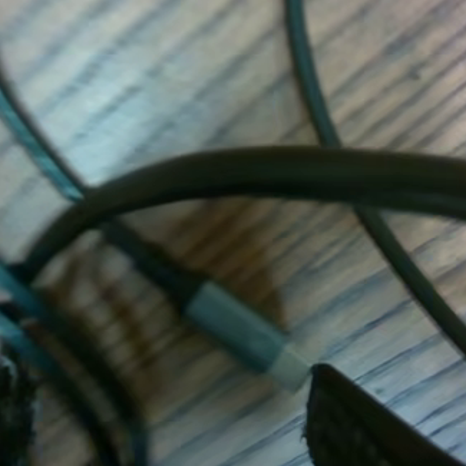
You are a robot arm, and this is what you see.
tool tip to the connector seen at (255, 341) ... 2.2 centimetres
